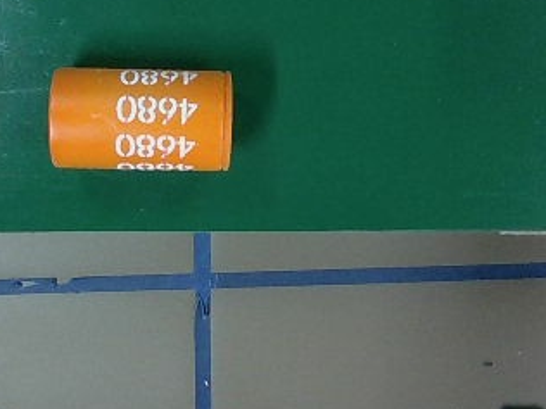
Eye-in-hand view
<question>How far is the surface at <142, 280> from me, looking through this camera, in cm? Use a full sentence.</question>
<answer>In this image, the depth of the surface at <142, 280> is roughly 48.7 cm.</answer>
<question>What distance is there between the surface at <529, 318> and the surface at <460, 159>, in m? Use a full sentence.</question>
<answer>From the surface at <529, 318> to the surface at <460, 159> it is 0.162 m.</answer>
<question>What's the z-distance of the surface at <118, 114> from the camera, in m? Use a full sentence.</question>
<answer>The estimated depth of the surface at <118, 114> from the camera is 0.351 m.</answer>
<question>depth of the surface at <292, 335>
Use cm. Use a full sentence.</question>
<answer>The range from the camera to the surface at <292, 335> is 50.9 cm.</answer>
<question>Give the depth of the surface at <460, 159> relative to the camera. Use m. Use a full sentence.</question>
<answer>In this image, the depth of the surface at <460, 159> is roughly 0.406 m.</answer>
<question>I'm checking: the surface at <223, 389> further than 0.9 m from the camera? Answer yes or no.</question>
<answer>no</answer>
